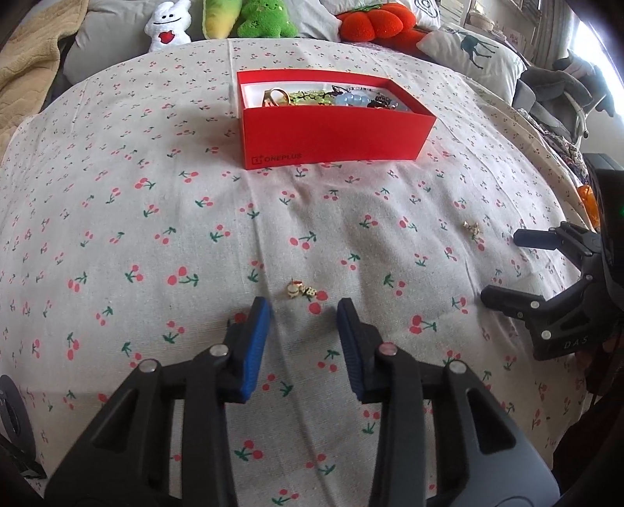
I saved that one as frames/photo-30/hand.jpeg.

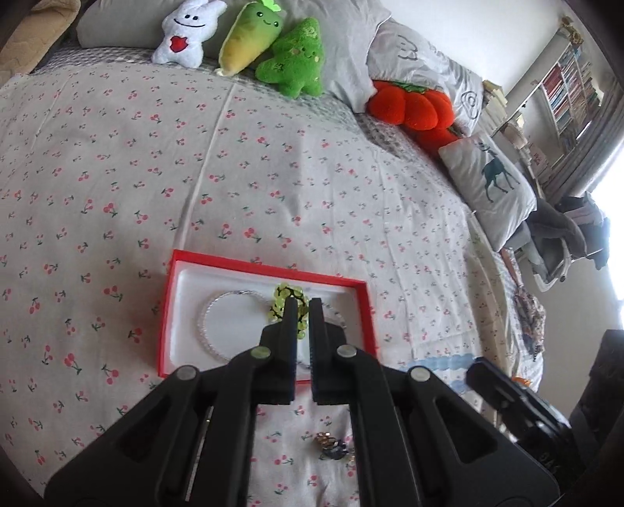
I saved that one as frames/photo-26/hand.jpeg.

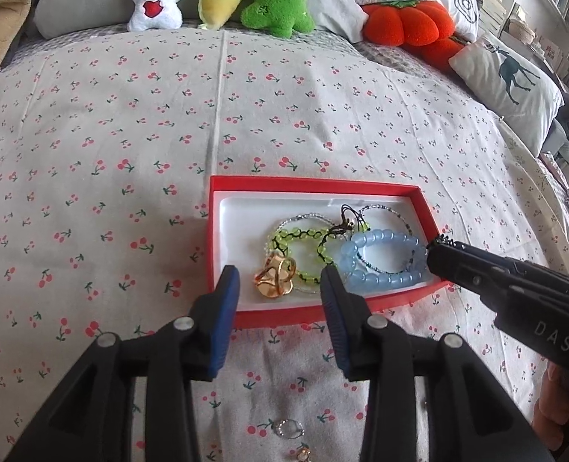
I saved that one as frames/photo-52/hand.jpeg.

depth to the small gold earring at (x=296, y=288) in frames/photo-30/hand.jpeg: 12.8 cm
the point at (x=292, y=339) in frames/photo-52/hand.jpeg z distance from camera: 17.9 cm
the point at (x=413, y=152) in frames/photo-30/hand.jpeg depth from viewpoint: 21.2 cm
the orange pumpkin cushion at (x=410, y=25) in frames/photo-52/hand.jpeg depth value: 50.4 cm
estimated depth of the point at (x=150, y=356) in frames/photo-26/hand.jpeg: 15.2 cm
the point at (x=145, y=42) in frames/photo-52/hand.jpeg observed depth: 26.4 cm
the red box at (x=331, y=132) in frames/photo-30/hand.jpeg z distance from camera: 17.4 cm
